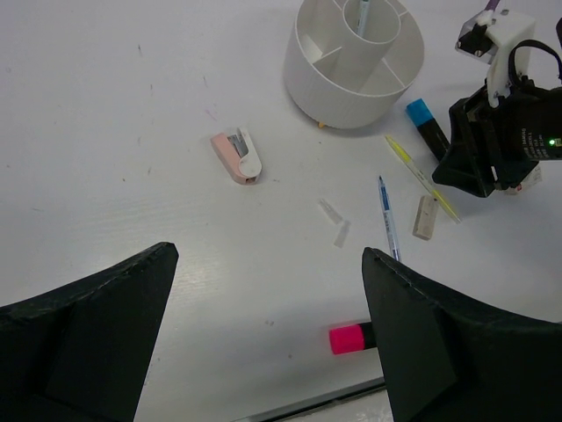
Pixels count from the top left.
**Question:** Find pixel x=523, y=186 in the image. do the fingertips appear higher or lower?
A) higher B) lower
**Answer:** B

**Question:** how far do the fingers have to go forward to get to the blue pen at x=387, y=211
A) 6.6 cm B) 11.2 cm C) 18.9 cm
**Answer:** C

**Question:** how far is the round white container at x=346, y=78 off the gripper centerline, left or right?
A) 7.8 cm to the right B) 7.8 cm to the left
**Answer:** A

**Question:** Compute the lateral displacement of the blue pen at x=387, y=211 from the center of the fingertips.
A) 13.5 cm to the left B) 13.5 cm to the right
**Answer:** B

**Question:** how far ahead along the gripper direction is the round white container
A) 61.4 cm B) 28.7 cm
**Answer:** B

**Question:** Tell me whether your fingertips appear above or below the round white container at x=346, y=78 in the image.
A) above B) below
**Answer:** B

